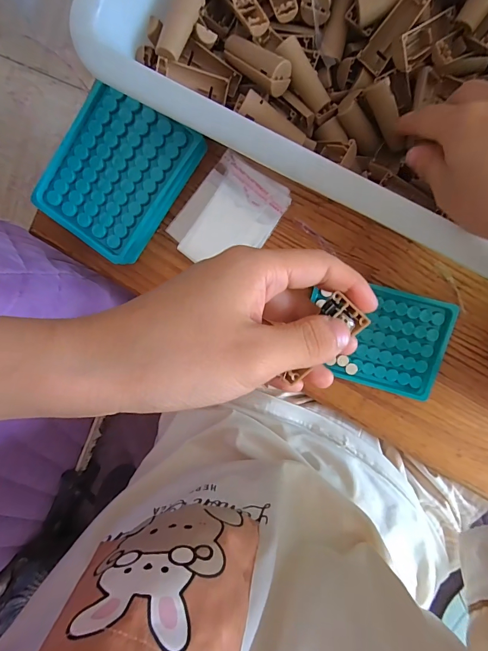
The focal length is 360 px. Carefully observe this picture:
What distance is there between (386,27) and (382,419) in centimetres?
32.1

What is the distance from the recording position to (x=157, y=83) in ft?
0.693

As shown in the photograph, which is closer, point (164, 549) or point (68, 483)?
point (164, 549)

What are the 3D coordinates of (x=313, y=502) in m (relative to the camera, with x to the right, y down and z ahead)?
(0.058, 0.149, 0.299)

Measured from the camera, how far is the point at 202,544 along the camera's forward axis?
0.194 meters

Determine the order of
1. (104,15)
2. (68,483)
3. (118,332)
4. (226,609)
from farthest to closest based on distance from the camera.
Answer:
1. (68,483)
2. (104,15)
3. (226,609)
4. (118,332)

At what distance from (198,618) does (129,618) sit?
3.0 centimetres

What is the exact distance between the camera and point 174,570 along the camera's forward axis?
17.3 cm

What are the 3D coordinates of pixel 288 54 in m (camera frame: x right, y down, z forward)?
(0.031, -0.186, 0.246)

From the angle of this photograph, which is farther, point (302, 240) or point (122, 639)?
point (302, 240)

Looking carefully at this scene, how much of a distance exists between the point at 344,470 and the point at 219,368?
0.859 ft

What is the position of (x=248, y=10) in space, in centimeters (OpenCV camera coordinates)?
(0.3, -22.0, 24.9)

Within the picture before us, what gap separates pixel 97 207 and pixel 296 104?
182mm

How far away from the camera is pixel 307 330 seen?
0.465 feet

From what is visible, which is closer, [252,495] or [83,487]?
[252,495]

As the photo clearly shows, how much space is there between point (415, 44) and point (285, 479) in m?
0.331

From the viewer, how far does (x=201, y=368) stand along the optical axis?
12.2 centimetres

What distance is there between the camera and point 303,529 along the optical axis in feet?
0.930

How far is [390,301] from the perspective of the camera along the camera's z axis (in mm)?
334

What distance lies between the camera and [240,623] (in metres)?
0.172

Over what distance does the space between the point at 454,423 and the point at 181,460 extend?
0.878 feet

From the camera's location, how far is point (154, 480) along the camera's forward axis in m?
0.309

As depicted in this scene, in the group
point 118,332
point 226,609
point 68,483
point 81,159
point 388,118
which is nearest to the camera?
point 118,332
